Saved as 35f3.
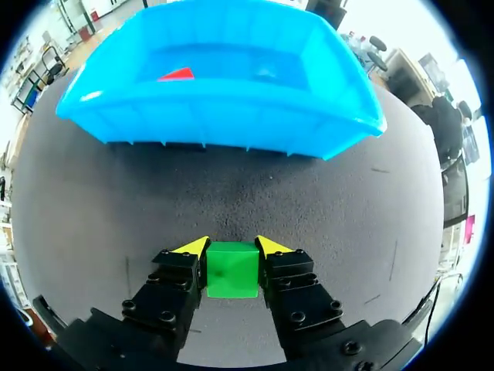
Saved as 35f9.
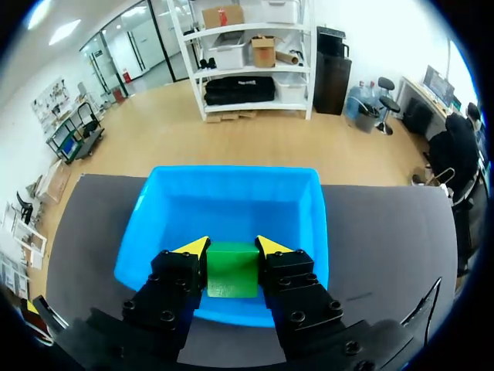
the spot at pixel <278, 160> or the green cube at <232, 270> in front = The green cube at <232, 270>
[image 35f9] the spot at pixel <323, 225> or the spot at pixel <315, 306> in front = The spot at pixel <315, 306>
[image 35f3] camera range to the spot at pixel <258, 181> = 126 millimeters
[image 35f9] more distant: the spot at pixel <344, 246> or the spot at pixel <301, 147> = The spot at pixel <301, 147>
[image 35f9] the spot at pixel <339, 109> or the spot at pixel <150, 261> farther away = The spot at pixel <339, 109>
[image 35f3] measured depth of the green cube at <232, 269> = 86 millimeters
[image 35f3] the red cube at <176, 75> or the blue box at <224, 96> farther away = The red cube
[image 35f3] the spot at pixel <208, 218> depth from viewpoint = 119 millimeters
